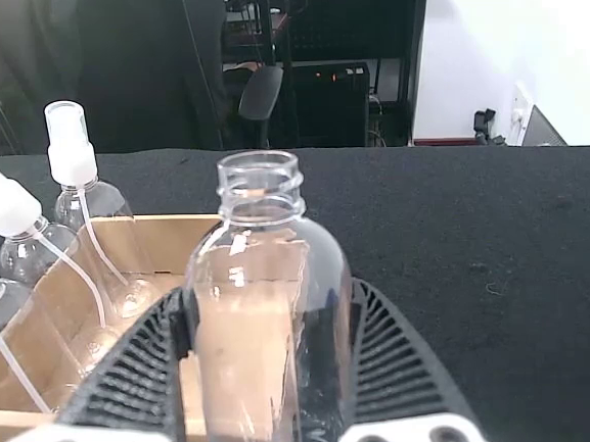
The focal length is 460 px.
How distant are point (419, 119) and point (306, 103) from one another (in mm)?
538

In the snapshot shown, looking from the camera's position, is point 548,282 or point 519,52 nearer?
point 548,282

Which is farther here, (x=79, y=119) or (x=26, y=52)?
(x=26, y=52)

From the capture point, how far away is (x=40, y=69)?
0.598 m

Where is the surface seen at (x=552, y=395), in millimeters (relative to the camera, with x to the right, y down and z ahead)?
(132, 89, 240)

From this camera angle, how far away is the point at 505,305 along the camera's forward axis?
286mm

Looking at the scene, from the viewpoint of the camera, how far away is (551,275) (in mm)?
301

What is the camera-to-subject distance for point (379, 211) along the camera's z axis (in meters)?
0.370

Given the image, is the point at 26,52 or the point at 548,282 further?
the point at 26,52

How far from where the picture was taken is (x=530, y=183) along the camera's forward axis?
373 mm

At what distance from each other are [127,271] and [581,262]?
298 millimetres

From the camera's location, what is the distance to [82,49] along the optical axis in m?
0.602

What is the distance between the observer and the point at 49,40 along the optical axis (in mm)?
582

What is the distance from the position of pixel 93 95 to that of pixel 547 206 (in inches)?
22.57

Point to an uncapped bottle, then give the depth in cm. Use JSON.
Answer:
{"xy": [261, 231], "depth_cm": 11.5}

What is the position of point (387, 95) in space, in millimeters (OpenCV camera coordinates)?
(418, -571, 2112)

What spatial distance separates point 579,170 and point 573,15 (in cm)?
101.3

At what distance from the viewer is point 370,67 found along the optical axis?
2028 millimetres
